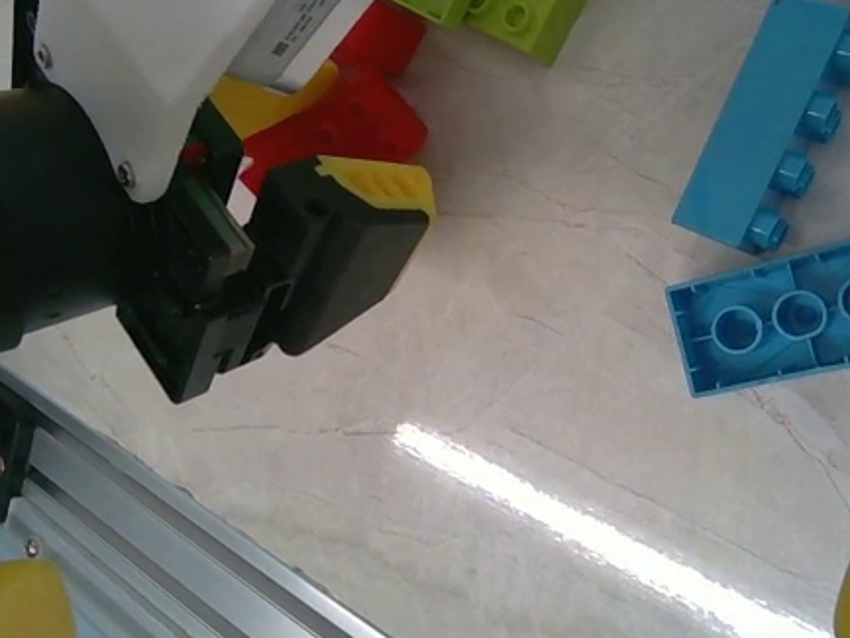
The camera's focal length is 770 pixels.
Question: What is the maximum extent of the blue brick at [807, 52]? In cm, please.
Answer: 6.3

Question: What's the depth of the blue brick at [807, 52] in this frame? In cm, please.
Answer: 19.0

